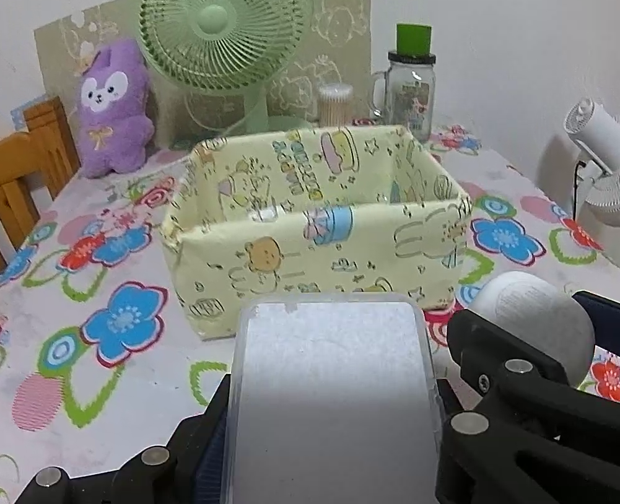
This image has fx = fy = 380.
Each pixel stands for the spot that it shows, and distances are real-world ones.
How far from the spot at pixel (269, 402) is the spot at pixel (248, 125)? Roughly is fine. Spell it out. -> Twenty inches.
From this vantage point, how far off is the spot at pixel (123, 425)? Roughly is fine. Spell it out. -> Nine inches.
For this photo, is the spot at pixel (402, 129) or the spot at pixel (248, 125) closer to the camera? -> The spot at pixel (402, 129).
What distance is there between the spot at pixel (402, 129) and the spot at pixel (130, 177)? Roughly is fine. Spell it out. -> Sixteen inches.
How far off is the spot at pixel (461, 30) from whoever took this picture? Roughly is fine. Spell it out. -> Twenty-three inches.
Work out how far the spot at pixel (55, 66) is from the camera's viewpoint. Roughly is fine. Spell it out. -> Twenty inches.
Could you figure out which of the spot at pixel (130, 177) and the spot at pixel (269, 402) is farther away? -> The spot at pixel (130, 177).
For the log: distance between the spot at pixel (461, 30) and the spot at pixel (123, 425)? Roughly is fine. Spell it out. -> Thirty inches.
